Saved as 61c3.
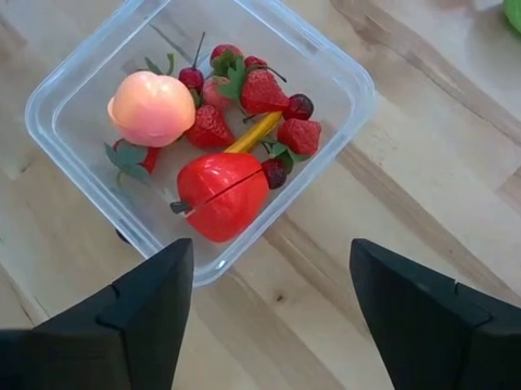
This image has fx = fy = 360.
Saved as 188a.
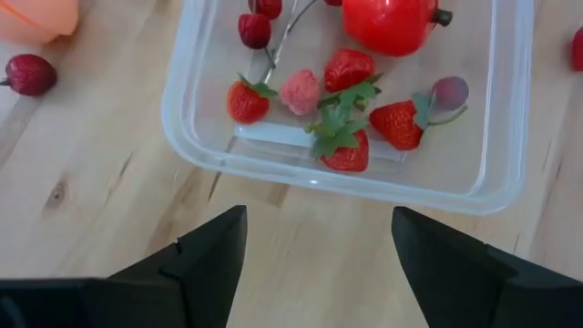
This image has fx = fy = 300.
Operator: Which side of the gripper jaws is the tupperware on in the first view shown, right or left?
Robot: left
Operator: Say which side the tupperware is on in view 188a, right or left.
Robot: right
